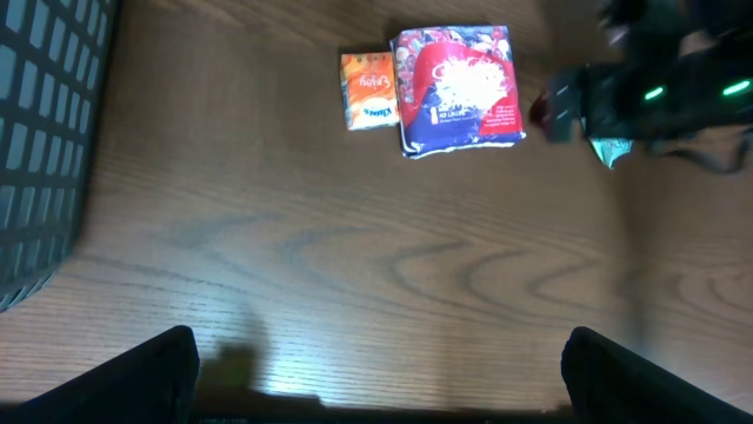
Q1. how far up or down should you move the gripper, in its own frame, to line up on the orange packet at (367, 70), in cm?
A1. up: 3.1

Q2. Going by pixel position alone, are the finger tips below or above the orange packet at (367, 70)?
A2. below

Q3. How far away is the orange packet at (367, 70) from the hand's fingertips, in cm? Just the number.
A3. 34.4

